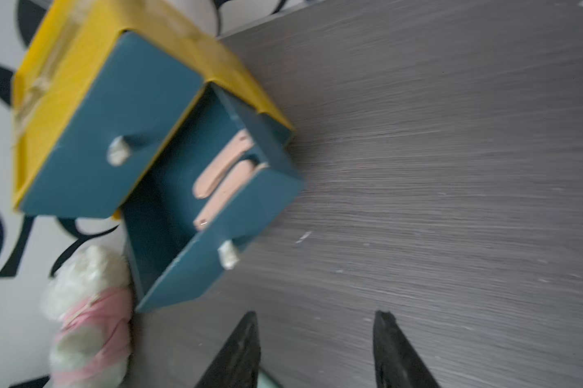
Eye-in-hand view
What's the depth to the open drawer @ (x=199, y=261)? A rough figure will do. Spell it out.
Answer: Two hundred forty-nine millimetres
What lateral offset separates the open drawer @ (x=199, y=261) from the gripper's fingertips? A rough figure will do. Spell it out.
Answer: One hundred fourteen millimetres to the left
